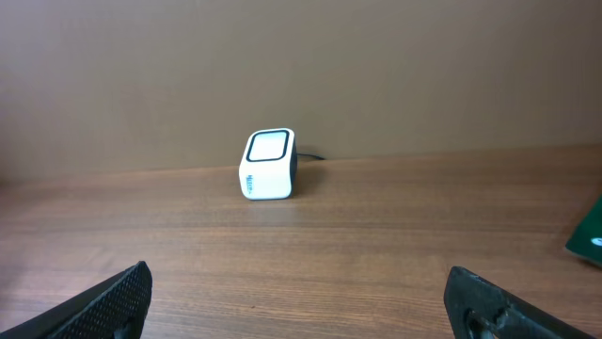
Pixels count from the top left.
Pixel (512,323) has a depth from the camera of 2.6 in.
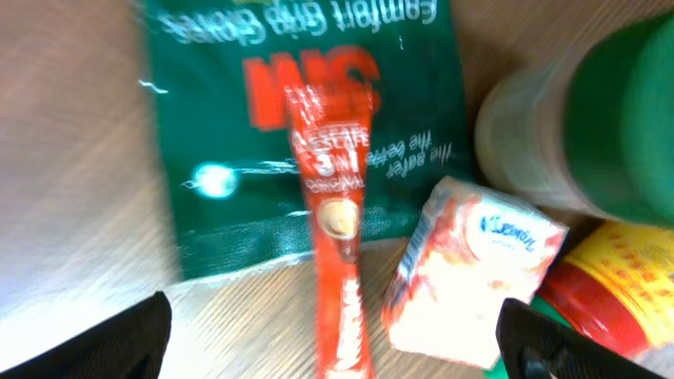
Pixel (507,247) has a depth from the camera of 5.8 in.
